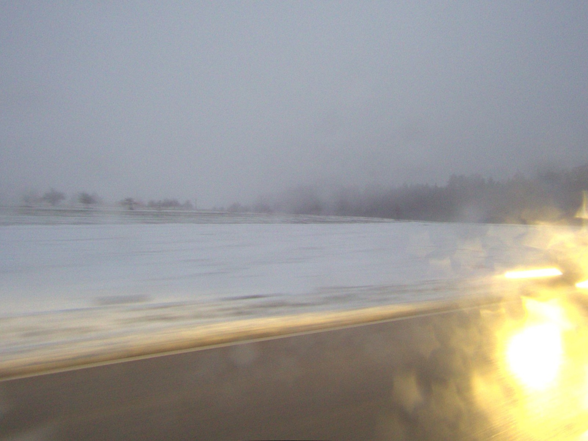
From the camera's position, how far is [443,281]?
11.5m

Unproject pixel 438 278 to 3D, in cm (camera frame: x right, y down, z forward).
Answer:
(459, 178, 1160)

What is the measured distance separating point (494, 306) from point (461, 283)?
462 cm

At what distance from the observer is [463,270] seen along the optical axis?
13.3 m

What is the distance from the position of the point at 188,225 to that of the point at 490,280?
22116 mm

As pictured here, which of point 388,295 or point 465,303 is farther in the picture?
point 388,295

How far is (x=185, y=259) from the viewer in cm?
1148

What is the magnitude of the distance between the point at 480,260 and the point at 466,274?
3003 millimetres

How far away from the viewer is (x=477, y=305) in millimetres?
7167

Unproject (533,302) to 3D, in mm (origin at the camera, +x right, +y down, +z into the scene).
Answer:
(4834, 1595, 7360)

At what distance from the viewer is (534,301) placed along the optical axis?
25.1 ft

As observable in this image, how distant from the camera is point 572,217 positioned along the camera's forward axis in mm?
7827

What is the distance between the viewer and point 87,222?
26590 mm

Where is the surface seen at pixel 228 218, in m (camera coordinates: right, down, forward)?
(-8.51, -0.30, 46.32)

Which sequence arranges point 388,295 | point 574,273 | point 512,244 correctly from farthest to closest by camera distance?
1. point 512,244
2. point 388,295
3. point 574,273

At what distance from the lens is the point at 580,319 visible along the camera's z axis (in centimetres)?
758

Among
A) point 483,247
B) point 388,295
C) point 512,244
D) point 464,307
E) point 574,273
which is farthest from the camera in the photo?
point 512,244

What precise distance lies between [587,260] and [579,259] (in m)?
0.14

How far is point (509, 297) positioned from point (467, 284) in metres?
3.48

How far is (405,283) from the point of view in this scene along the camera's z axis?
10.7 m

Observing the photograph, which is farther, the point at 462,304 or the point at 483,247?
the point at 483,247

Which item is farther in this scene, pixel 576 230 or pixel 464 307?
pixel 576 230

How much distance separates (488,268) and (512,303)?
24.2 feet
